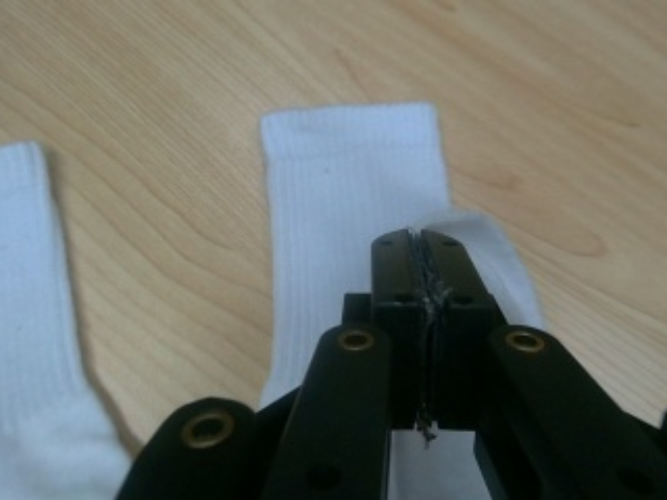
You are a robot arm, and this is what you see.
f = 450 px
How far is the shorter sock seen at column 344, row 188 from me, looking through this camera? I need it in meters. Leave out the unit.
0.176
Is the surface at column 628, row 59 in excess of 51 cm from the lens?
No.
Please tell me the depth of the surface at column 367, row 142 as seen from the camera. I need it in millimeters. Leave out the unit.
184
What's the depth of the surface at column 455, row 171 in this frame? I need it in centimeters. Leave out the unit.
18.2
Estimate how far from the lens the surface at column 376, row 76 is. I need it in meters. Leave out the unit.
0.198
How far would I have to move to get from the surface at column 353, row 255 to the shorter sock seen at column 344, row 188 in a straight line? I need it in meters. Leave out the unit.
0.027
